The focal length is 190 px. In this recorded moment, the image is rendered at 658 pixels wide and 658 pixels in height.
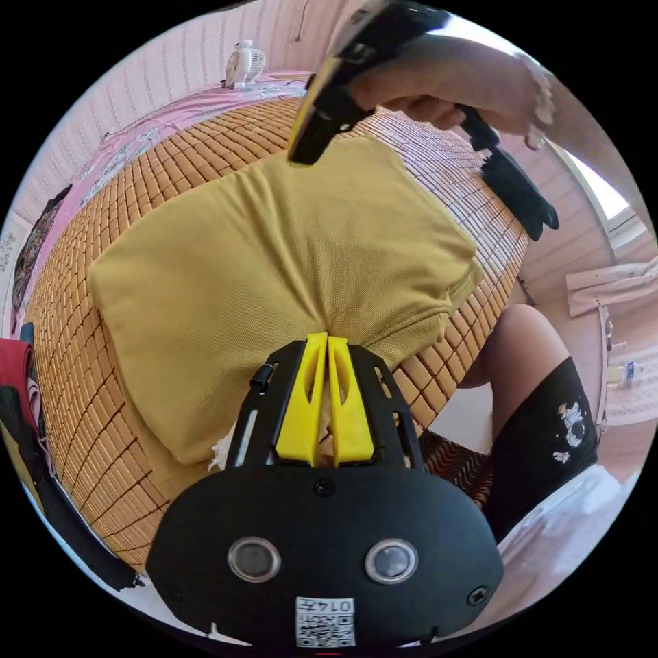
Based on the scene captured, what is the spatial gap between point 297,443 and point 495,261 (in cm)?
41.1

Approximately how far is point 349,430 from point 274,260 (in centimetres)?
14.4

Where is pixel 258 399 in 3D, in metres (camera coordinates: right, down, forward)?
(-0.031, 0.027, 0.077)

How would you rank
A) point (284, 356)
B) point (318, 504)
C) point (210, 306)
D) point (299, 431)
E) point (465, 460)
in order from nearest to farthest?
point (318, 504), point (299, 431), point (284, 356), point (210, 306), point (465, 460)

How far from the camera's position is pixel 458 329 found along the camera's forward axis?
0.702 ft

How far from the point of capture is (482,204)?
301mm

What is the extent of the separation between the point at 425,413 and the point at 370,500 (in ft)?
0.58

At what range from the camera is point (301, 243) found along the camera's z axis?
15.9 cm

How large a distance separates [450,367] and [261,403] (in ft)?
0.70

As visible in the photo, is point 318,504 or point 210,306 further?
point 210,306

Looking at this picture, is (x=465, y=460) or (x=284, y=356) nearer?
(x=284, y=356)

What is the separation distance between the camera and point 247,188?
0.505 feet

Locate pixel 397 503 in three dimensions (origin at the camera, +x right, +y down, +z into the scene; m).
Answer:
(0.019, 0.047, 0.041)

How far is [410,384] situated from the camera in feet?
0.62

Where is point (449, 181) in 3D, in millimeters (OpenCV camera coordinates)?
(262, -342, 292)

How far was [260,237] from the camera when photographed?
0.504 feet

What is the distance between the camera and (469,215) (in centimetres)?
27.5

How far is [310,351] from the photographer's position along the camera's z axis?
10.7 centimetres

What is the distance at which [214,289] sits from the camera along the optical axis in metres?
0.14

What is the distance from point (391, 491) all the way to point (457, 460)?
1.360 ft

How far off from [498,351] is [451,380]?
0.503 ft

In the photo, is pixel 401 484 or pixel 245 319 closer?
pixel 401 484

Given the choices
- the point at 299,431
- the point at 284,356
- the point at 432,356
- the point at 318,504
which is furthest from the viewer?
the point at 432,356
